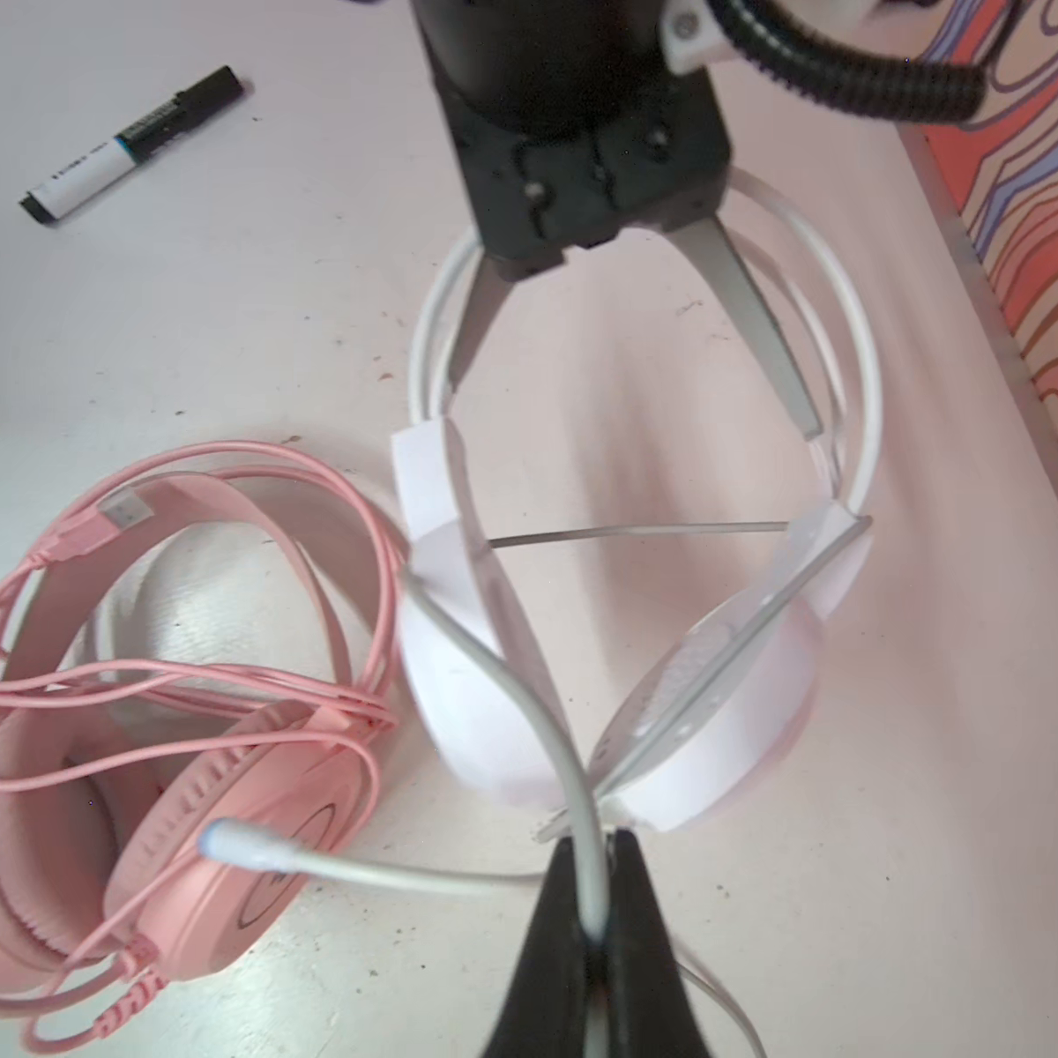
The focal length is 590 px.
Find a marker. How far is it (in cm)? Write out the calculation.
Pixel: (112, 160)
Endpoints: (30, 214), (235, 76)
Apparent span = √((235 − 30)² + (214 − 76)²) = 247 px
True span ≈ 14.4 cm
Depth = focal length × true span / apparent span = 590 × 14.4 / 247 = 34.4 cm
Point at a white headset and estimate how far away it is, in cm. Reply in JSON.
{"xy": [711, 714], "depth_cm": 17.5}
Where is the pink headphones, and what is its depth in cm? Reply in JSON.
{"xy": [35, 872], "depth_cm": 21.3}
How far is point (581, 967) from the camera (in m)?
0.066
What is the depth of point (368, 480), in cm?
34.9
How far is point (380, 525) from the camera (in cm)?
31.3
